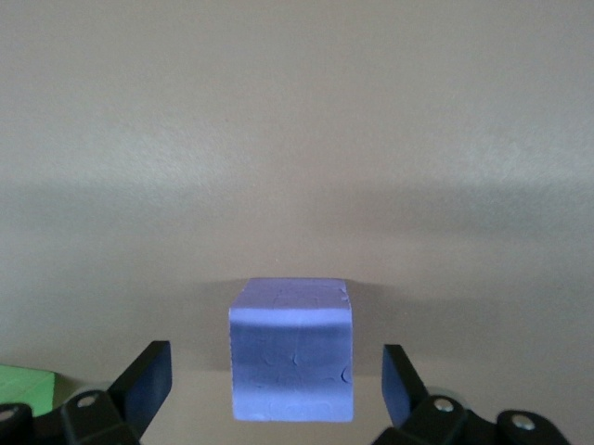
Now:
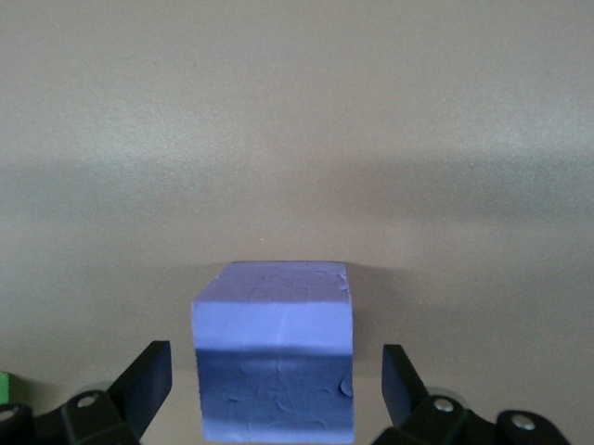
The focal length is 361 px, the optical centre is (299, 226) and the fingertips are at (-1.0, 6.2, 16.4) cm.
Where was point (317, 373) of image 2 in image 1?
[325, 364]
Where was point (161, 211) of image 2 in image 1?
[185, 232]
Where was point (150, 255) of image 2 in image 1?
[179, 271]
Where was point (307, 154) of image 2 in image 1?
[314, 180]
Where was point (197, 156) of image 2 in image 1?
[215, 181]
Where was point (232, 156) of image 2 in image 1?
[248, 183]
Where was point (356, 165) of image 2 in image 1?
[357, 190]
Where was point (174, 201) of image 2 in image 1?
[196, 222]
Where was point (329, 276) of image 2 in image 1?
[332, 290]
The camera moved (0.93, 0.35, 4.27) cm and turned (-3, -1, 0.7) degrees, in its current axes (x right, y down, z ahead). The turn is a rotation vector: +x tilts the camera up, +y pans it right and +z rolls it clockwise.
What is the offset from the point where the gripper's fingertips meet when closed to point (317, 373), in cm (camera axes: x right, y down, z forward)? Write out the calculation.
In image 1: (325, 364)
Lens distortion: small
Without the rotation = (325, 364) rotated by (3, 1, -0.7) degrees = (332, 343)
Disparity in y = 343 - 373 = -30 px
Pixels from centre = 343 - 226 = 117 px
Depth = (focal length × move down - pixels from centre × move ahead) / disparity = (361 × 0.35 - 117 × 4.27) / (-30) = (126.35 - 499.59) / (-30) = -373.24 / (-30) = 12.4 cm
Right of the camera = (x - centre x) × depth / focal length = (317 - 299) × 12.4 / 361 = 0.6 cm
Down from the camera = (y - centre y) × depth / focal length = (373 - 226) × 12.4 / 361 = 5.0 cm
From the fingertips = (right, down, depth) - fingertips = (0.6, 5.0, 12.4) - (-1.0, 6.2, 16.4) = (1.6, -1.2, -4.0) cm
Between the fingers? maybe
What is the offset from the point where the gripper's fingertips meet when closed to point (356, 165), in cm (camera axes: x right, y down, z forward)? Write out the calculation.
In image 1: (357, 190)
Lens distortion: small
Without the rotation = (357, 190) rotated by (3, 1, -0.7) degrees = (363, 170)
Disparity in x = 363 - 356 = 7 px, too small to triangulate
Depth ≈ 17.4 cm
Right of the camera = (x - centre x) × depth / focal length = (356 - 299) × 17.4 / 361 = 2.7 cm
Down from the camera = (y - centre y) × depth / focal length = (165 - 226) × 17.4 / 361 = -2.9 cm
From the fingertips = (right, down, depth) - fingertips = (2.7, -2.9, 17.4) - (-1.0, 6.2, 16.4) = (3.7, -9.1, 1.0) cm
Between the fingers? no
